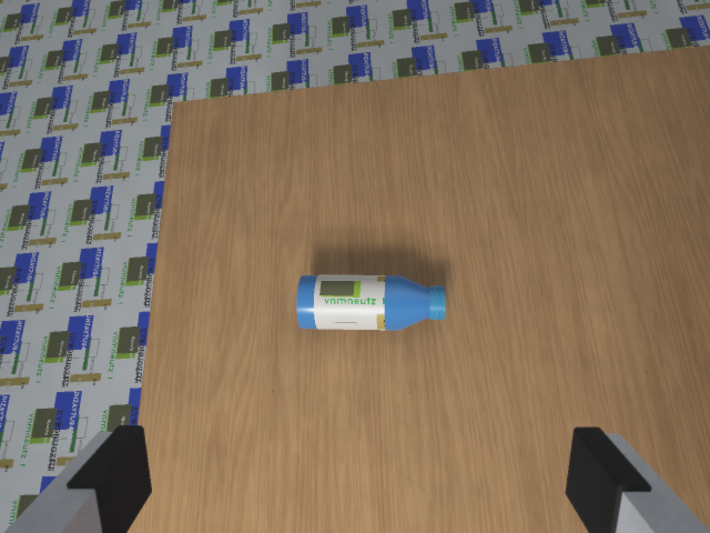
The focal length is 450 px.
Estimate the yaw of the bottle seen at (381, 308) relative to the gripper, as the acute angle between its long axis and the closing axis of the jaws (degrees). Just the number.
2
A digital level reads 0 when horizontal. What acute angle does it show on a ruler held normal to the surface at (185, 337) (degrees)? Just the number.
90
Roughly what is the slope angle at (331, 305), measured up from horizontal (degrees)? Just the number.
22
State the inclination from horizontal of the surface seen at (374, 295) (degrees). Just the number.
1
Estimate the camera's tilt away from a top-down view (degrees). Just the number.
20
